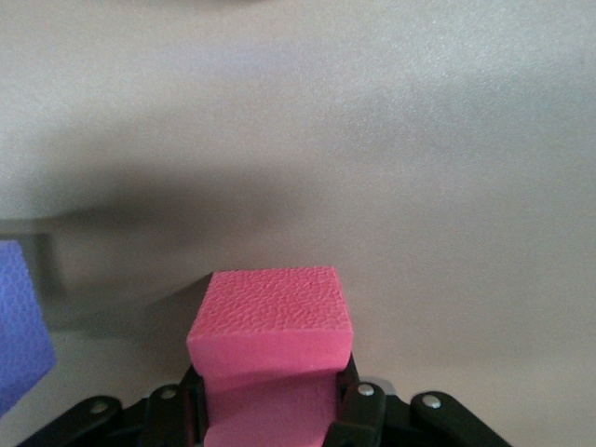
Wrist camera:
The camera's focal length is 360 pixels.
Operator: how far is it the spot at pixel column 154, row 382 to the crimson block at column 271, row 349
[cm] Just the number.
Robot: 11.3
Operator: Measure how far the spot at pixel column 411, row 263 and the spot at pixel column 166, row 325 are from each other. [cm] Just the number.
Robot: 13.1
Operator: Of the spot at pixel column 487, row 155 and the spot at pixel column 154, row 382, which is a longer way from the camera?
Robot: spot at pixel column 154, row 382
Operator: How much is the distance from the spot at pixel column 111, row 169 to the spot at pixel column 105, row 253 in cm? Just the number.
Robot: 4.2
